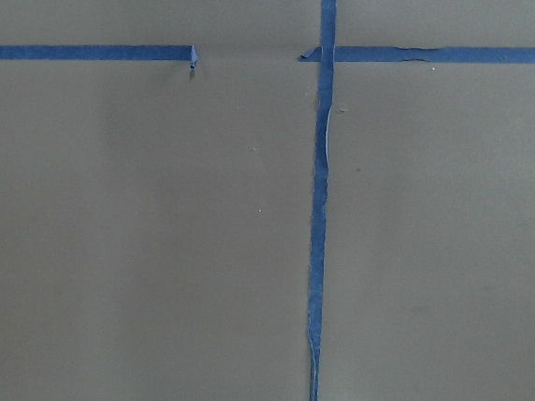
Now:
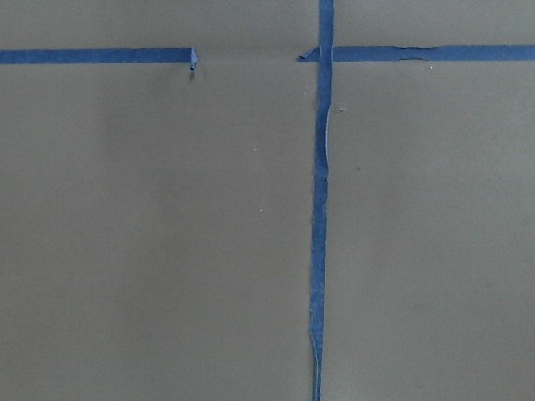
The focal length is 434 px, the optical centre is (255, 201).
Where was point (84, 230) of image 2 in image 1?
[81, 228]
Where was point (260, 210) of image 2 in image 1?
[259, 211]
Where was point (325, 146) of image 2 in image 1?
[325, 146]
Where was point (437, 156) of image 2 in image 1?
[438, 158]
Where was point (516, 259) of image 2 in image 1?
[516, 263]
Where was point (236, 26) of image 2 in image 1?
[238, 25]
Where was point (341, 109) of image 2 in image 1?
[342, 109]
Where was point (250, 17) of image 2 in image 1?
[251, 15]
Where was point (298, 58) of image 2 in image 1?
[300, 58]
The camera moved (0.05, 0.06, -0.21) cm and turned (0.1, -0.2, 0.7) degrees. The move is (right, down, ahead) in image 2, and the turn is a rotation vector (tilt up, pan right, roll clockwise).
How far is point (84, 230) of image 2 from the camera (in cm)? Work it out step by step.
In image 1: (81, 228)
Lens distortion: small
With the camera's turn undone = (81, 228) rotated by (-0.1, 0.2, -0.7) degrees = (83, 231)
Disparity in x = 83 - 84 = -1 px, too small to triangulate
Estimated depth ≈ 31.6 cm
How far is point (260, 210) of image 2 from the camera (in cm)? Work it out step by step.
In image 1: (259, 211)
Lens distortion: small
With the camera's turn undone = (259, 211) rotated by (-0.1, 0.2, -0.7) degrees = (261, 212)
Disparity in y = 212 - 210 = 2 px, too small to triangulate
Estimated depth ≈ 30.5 cm
